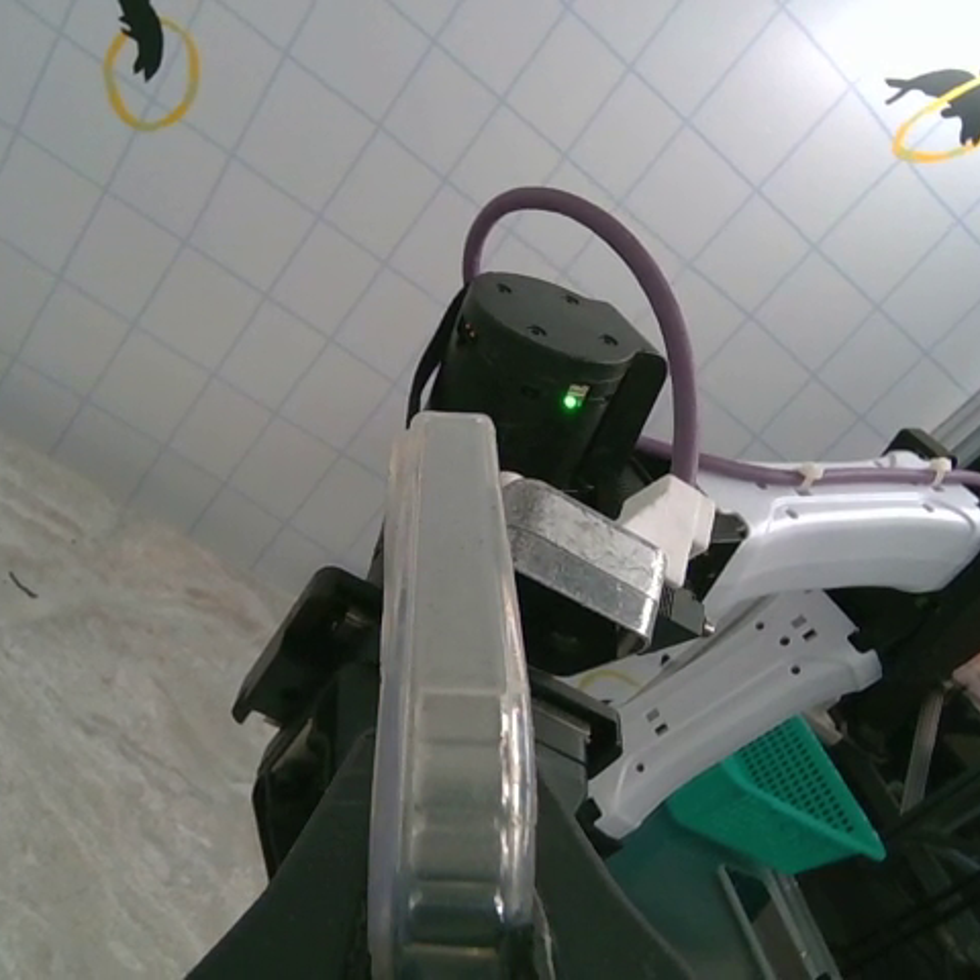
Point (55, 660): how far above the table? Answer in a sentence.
Measured up from the table, point (55, 660) is at 0.000 m.
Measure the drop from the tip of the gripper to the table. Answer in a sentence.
The tool tip's height over the table is 0.351 m.
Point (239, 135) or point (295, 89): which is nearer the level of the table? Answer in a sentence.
The one that's lower is point (239, 135).
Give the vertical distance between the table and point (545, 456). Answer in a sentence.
Point (545, 456) is 0.348 m above the table.
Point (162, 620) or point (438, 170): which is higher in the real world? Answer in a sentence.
Of point (162, 620) and point (438, 170), point (438, 170) is higher.
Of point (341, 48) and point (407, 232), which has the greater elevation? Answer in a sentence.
The one that's higher is point (341, 48).
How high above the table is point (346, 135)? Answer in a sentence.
Relative to the table, the height of point (346, 135) is 0.344 m.
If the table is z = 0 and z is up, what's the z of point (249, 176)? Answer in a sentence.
Relative to the table, the height of point (249, 176) is 0.274 m.
